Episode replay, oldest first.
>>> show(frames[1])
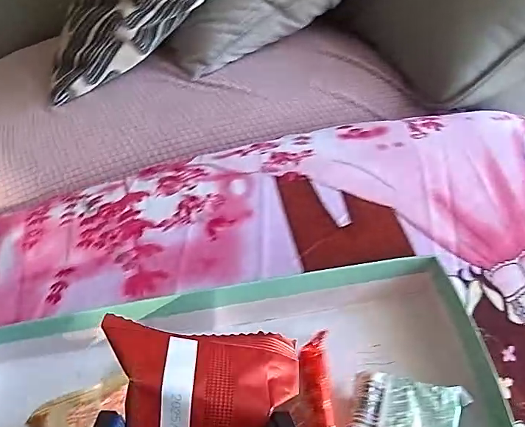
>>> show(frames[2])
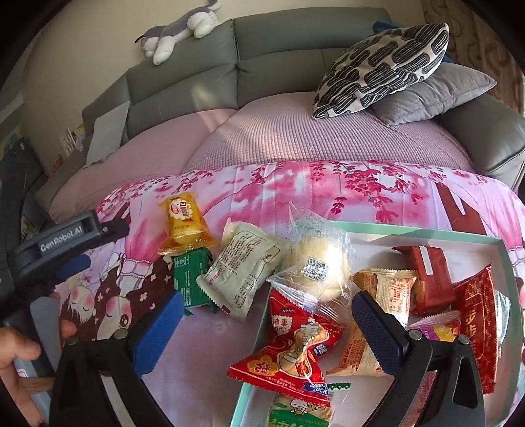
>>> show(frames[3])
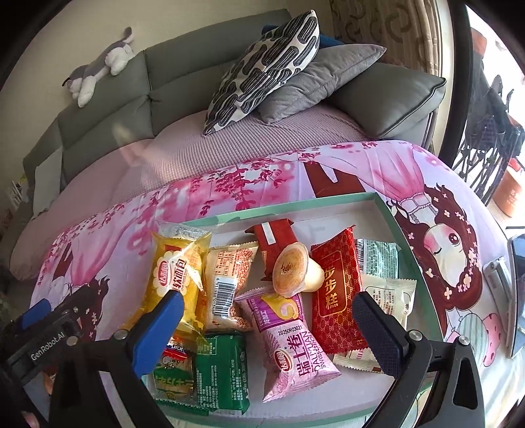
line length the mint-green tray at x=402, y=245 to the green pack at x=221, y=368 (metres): 0.217
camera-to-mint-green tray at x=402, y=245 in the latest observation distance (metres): 0.186
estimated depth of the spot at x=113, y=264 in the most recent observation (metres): 0.270
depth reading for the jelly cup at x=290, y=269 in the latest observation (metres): 0.170
